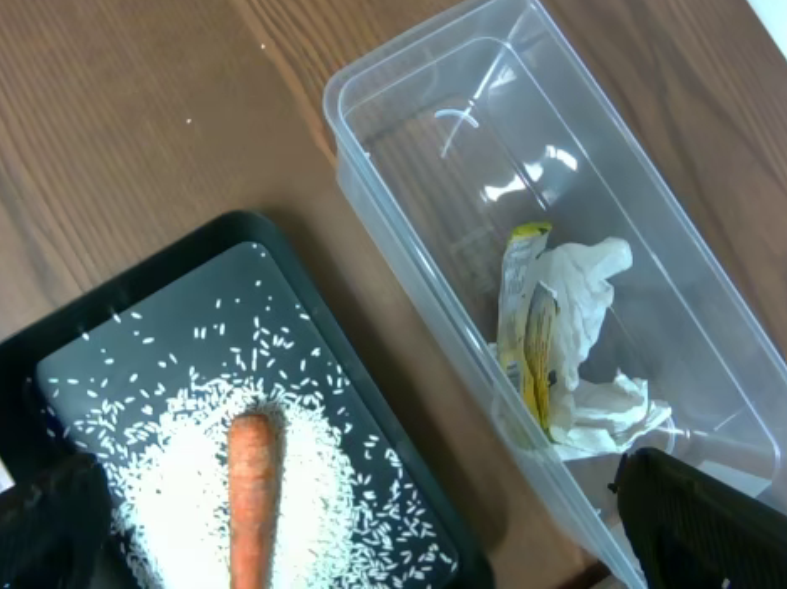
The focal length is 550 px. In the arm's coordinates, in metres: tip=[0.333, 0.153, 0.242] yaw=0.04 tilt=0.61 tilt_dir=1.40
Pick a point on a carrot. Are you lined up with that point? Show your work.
Carrot: pixel (252, 452)
Where the gripper would land, going straight down: (297, 397)
Error right in the image ≈ -0.026 m
Error up in the image ≈ -0.030 m
Image right, in the arm's axes = (cos(yaw), sin(yaw)) = (cos(0.04), sin(0.04)) = (0.999, 0.040)
Image up, in the arm's axes = (-sin(yaw), cos(yaw)) = (-0.040, 0.999)
Move = error right * image right + error up * image up = -0.026 * (0.999, 0.040) + (-0.030) * (-0.040, 0.999) = (-0.025, -0.031) m
New position = tip + move = (0.333, 0.153) + (-0.025, -0.031) = (0.308, 0.122) m
Length of the move = sqrt((-0.025)^2 + (-0.031)^2) = 0.040 m
Lined up (within 0.02 m)? 0.040 >= 0.02, so no
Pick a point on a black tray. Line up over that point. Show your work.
Black tray: pixel (10, 398)
Where the gripper would land, going straight down: (297, 397)
Error right in the image ≈ -0.166 m
Error up in the image ≈ -0.001 m
Image right, in the arm's axes = (cos(yaw), sin(yaw)) = (cos(0.04), sin(0.04)) = (0.999, 0.040)
Image up, in the arm's axes = (-sin(yaw), cos(yaw)) = (-0.040, 0.999)
Move = error right * image right + error up * image up = -0.166 * (0.999, 0.040) + (-0.001) * (-0.040, 0.999) = (-0.166, -0.008) m
New position = tip + move = (0.333, 0.153) + (-0.166, -0.008) = (0.167, 0.145) m
Length of the move = sqrt((-0.166)^2 + (-0.008)^2) = 0.166 m
Lined up before the move (within 0.02 m)? 0.166 >= 0.02, so no
